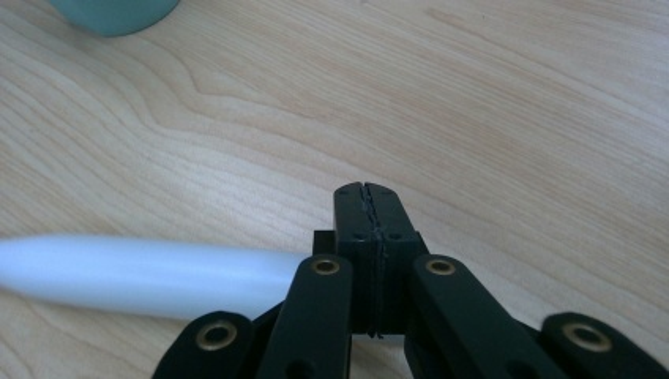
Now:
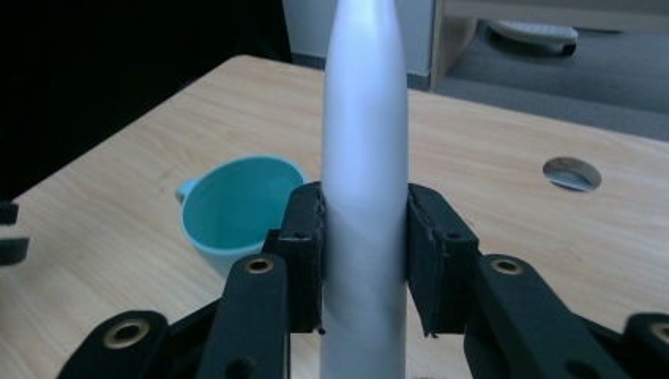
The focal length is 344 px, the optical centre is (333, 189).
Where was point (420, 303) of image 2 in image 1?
on the gripper
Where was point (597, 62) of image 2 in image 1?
out of view
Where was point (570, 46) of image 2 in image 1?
out of view
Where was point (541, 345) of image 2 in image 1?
on the gripper
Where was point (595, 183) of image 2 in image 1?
out of view
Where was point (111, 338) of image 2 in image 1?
on the gripper
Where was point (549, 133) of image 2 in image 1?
out of view
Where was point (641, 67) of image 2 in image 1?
out of view
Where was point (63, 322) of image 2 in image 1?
out of view
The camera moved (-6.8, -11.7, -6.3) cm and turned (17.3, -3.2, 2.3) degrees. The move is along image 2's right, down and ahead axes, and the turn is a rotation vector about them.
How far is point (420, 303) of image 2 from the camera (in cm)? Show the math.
Same point in image 1: it moves with the camera, so can't triangulate
Depth by eye ≈ 8.4 cm
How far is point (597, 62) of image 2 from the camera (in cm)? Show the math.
Same point in image 1: out of view, so can't triangulate
Depth by eye ≈ 153.7 cm
